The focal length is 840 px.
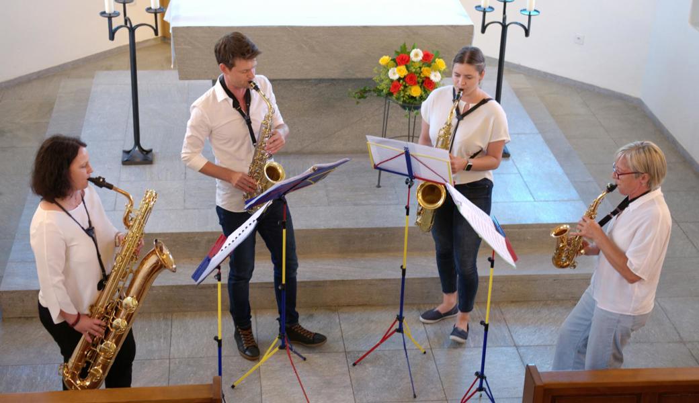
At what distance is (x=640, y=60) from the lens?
797 cm

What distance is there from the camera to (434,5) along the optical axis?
20.4ft

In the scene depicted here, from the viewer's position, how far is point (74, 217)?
3543mm

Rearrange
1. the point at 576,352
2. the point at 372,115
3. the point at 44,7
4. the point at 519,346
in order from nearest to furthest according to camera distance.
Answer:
the point at 576,352 → the point at 519,346 → the point at 372,115 → the point at 44,7

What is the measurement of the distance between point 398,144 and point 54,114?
13.9ft

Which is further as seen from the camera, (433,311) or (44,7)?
(44,7)

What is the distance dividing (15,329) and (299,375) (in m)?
1.75

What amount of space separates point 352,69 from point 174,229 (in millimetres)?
1677

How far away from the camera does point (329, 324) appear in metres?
5.16

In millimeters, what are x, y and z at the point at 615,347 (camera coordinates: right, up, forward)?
(1221, -671, 3877)

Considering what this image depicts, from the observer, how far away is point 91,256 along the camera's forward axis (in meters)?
3.62

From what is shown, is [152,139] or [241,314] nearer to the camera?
[241,314]

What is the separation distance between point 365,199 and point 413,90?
0.87 metres

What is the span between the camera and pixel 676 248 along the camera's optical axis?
6027 mm

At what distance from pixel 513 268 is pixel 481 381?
1.22m

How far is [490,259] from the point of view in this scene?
4.16 meters

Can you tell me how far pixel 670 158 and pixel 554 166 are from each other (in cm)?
141

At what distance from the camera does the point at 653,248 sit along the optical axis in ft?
11.9

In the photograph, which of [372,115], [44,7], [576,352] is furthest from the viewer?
[44,7]

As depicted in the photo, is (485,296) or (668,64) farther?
(668,64)

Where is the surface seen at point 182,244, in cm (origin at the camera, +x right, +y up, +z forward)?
(-107, -28, 540)

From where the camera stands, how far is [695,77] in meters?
6.97

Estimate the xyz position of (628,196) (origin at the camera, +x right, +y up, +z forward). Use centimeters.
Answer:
(124, 2, 376)
